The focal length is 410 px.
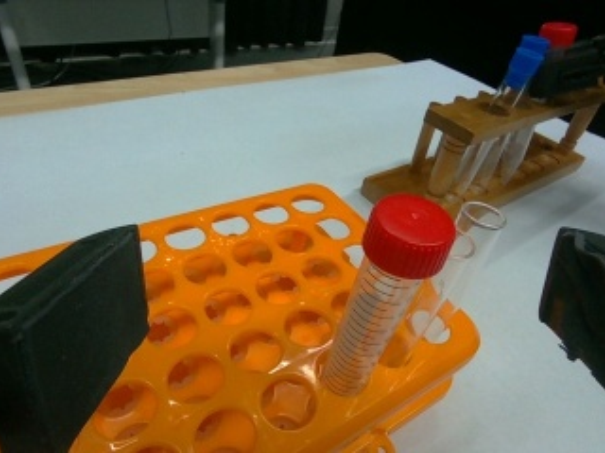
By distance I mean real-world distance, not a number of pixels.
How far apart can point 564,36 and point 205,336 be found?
0.281 metres

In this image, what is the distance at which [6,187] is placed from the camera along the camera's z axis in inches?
10.54

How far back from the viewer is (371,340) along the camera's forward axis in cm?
11.8

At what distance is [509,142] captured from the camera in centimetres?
30.8

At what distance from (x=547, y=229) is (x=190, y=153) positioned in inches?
11.38

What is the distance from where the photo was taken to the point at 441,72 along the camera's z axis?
0.592 metres

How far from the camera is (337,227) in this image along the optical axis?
0.937 ft

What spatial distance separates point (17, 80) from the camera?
1.421 metres

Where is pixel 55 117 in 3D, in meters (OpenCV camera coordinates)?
(-0.206, -0.091, 0.343)

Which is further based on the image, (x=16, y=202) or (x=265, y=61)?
(x=265, y=61)

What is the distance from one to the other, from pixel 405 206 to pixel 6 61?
2.259 m

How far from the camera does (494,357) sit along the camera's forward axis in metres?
0.218

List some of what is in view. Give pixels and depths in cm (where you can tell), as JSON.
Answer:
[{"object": "orange perforated plastic rack", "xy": [216, 312], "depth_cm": 16.5}, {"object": "open clear tube", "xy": [462, 246]}]

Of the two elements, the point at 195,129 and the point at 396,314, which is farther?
the point at 195,129

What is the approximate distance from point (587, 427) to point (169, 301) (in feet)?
0.666

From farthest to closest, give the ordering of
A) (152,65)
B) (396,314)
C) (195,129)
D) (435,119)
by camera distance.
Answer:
(152,65), (195,129), (435,119), (396,314)

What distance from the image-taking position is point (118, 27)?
1.561 m

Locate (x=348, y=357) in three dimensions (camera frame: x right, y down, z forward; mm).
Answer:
(14, 40, 125)
